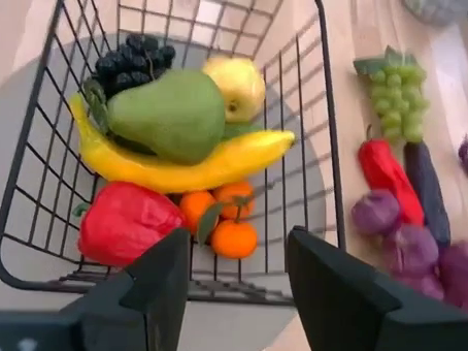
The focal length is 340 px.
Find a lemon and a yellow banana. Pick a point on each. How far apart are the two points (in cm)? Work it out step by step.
Lemon: at (235, 86), depth ≈ 32.7 cm
Yellow banana: at (186, 179), depth ≈ 29.5 cm
Gap in the image plane ≈ 10.3 cm
Depth gap = 32.7 - 29.5 = 3.2 cm
Total distance = sqrt(gap in the image plane^2 + depth gap^2) = sqrt(10.3^2 + 3.2^2) = 10.8 cm
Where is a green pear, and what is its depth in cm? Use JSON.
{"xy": [169, 112], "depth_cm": 25.2}
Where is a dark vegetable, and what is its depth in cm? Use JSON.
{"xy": [428, 192], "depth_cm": 39.0}
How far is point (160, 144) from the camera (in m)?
0.265
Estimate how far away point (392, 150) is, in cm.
43.6
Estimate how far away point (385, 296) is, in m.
0.063
